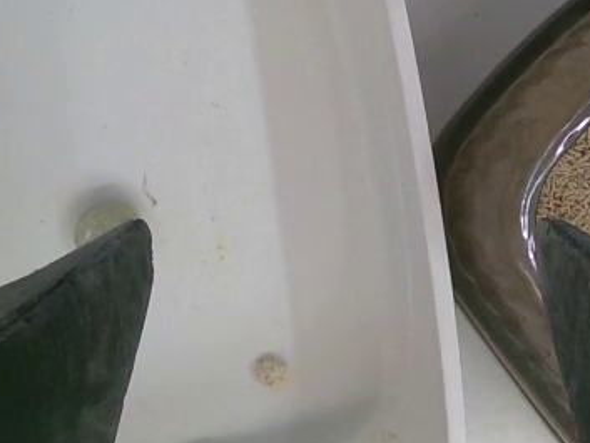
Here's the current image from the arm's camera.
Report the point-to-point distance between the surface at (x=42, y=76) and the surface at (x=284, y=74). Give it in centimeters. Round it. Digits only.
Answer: 13
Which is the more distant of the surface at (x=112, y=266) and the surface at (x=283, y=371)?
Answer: surface at (x=283, y=371)
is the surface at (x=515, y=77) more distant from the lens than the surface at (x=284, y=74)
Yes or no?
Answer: No.
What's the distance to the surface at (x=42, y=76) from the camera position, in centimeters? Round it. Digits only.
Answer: 36
